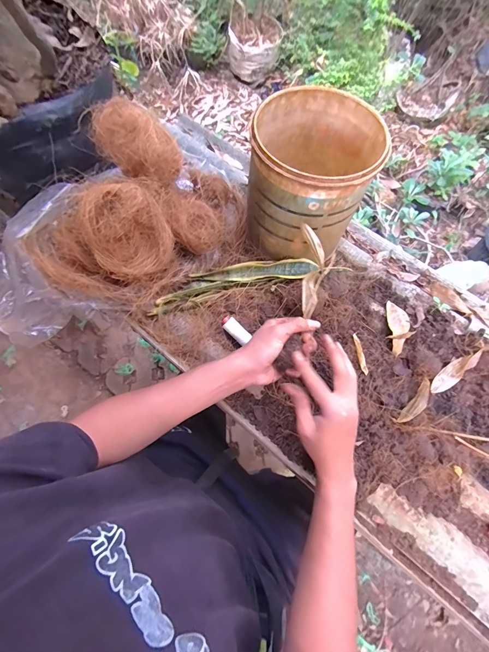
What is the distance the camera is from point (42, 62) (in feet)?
1.482

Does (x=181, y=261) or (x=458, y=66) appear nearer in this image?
(x=181, y=261)

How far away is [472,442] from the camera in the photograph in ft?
1.404

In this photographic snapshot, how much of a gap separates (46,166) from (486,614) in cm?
87.9

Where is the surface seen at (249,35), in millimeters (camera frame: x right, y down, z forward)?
(30, -1876, 1988)

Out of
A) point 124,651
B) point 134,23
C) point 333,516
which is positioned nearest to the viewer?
point 124,651

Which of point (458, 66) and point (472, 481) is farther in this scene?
point (458, 66)

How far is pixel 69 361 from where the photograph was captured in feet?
3.806

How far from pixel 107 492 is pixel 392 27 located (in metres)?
2.292

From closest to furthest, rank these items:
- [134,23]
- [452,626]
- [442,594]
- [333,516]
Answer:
[333,516]
[442,594]
[452,626]
[134,23]

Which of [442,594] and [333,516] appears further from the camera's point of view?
[442,594]

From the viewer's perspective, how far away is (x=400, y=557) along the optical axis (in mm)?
402

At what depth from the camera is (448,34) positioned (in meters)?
1.911

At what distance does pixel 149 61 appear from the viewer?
192.5 cm

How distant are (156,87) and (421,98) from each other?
5.721 feet

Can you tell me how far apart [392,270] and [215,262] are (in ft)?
1.023

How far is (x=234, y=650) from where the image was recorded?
0.279m

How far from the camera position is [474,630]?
0.382 m

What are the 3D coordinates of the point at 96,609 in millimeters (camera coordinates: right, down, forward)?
(-95, 182, 198)

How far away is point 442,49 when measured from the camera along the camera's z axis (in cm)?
193.3

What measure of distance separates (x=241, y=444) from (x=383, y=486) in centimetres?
72.8

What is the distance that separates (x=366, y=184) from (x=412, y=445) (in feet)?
1.161

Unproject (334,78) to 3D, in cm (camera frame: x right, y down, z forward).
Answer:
(44.5, -122.6, 152.3)
